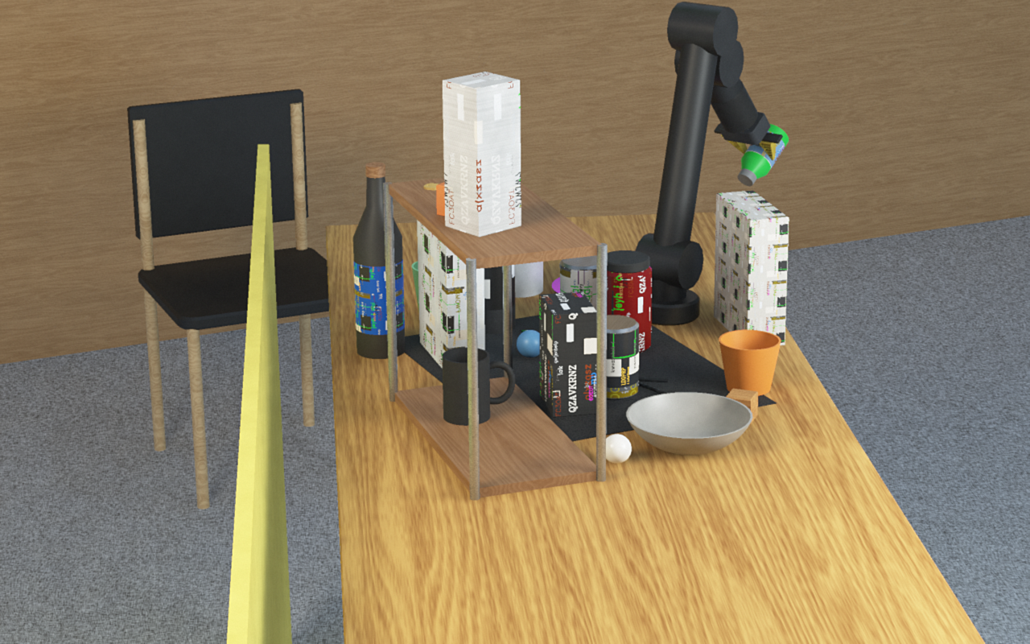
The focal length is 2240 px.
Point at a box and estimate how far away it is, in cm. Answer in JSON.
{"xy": [567, 353], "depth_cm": 320.2}
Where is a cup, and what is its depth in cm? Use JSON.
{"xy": [749, 359], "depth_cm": 327.3}
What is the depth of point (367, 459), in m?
3.092
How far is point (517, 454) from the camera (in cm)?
306.4
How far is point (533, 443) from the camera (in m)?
3.099
